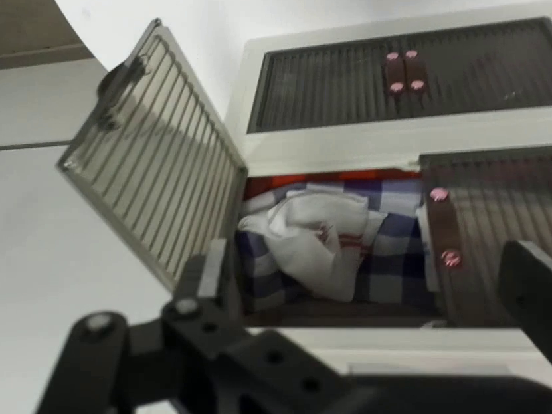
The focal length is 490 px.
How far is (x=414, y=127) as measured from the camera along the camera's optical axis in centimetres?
55.2

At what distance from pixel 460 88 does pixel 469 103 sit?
0.120 ft

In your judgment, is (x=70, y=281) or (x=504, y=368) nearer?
(x=504, y=368)

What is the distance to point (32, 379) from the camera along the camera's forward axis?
2.486 feet

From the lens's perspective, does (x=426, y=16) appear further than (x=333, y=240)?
Yes

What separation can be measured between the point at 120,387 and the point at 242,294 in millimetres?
572

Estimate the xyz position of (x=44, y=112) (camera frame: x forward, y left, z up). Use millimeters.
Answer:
(1401, 670, 273)

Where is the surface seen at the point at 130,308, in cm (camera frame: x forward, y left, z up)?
(83.8, 25.0, -17.5)

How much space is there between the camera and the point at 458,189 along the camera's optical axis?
0.487 meters

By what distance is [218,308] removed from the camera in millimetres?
120

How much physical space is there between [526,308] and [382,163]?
1.283 ft

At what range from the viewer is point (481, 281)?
41.1cm

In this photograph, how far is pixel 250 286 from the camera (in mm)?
651

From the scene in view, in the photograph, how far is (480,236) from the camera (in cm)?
44.5

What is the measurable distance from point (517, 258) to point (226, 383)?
4.05 inches

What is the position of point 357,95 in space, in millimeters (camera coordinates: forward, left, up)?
(629, -104, 144)

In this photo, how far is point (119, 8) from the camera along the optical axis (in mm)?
780

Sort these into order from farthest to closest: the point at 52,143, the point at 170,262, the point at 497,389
the point at 52,143 → the point at 170,262 → the point at 497,389

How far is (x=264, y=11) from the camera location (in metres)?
0.758

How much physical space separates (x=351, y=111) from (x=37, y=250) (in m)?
0.710

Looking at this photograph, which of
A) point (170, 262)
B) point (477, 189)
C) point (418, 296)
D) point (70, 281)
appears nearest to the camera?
point (170, 262)

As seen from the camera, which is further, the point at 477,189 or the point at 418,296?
the point at 418,296

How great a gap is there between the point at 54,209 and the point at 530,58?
3.084ft
